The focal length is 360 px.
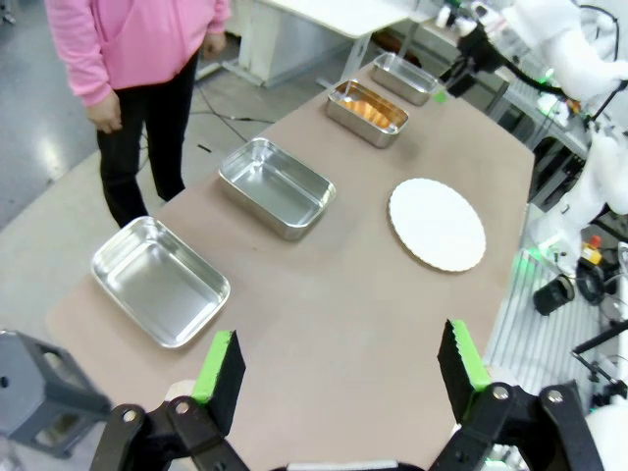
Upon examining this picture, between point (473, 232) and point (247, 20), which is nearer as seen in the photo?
point (473, 232)

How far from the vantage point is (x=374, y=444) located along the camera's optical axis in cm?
44.7

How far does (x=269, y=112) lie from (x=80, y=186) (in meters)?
1.16

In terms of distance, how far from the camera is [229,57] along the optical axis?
2247 millimetres

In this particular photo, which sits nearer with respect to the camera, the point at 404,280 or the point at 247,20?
the point at 404,280

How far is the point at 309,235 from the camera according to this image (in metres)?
0.61

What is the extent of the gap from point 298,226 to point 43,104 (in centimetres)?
217.7

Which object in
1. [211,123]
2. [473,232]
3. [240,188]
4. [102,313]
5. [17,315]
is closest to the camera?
[102,313]

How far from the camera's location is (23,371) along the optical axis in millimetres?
667

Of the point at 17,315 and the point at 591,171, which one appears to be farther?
the point at 17,315

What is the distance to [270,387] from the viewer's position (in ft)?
1.50

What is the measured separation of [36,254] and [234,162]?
128.5cm

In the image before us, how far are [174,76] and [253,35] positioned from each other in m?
1.37

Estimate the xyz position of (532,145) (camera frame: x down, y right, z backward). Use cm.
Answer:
(-57.9, 133.0, -183.3)

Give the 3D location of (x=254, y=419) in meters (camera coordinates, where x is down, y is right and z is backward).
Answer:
(0.237, -0.078, -0.427)

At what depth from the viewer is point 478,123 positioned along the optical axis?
1.02 metres

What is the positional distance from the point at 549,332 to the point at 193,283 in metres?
0.92

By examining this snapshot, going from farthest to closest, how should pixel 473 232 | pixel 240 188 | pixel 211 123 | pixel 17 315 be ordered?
pixel 211 123, pixel 17 315, pixel 473 232, pixel 240 188

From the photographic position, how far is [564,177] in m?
1.86

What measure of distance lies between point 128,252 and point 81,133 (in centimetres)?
164.8

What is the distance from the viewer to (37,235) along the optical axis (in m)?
1.28

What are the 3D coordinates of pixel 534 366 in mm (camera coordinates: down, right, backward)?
(321, 562, -747)

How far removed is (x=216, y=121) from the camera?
6.290ft
